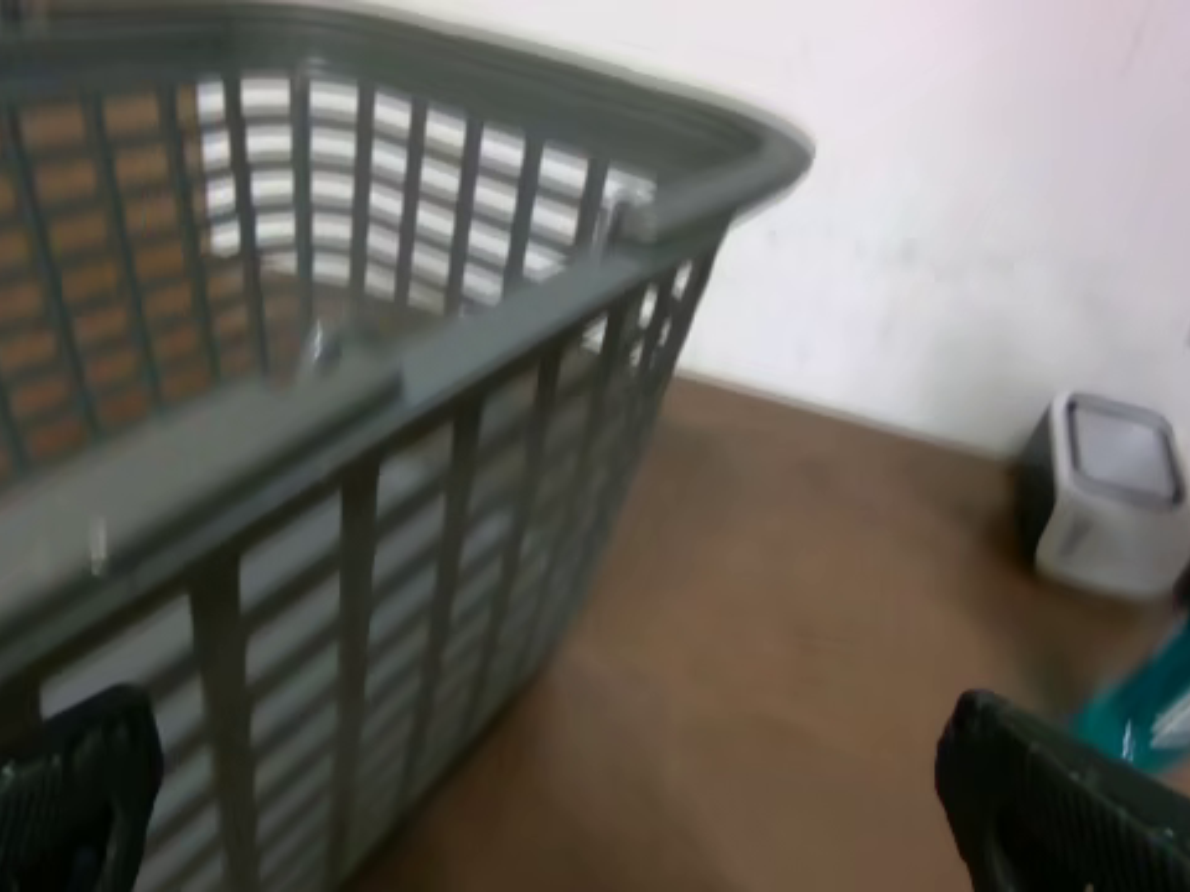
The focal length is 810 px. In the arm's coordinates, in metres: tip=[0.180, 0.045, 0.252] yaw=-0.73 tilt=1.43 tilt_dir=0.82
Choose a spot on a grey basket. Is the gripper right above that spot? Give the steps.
Grey basket: pixel (100, 211)
Where the gripper would land: below the picture
Error right in the picture ≈ -0.197 m
Error up in the picture ≈ 0.301 m
Picture right, in the arm's axes = (cos(yaw), sin(yaw)) = (cos(-0.73), sin(-0.73)) = (0.745, -0.667)
Picture up, in the arm's axes = (-sin(yaw), cos(yaw)) = (0.667, 0.745)
Move = error right × picture right + error up × picture up = -0.197 × (0.745, -0.667) + 0.301 × (0.667, 0.745) = (0.054, 0.356) m
Target = tip + move = (0.180, 0.045) + (0.054, 0.356) = (0.234, 0.401) m
Length of the move = √(0.054² + 0.356²) = 0.360 m
Lined up (within 0.02 m)? 0.360 ≥ 0.02, so no
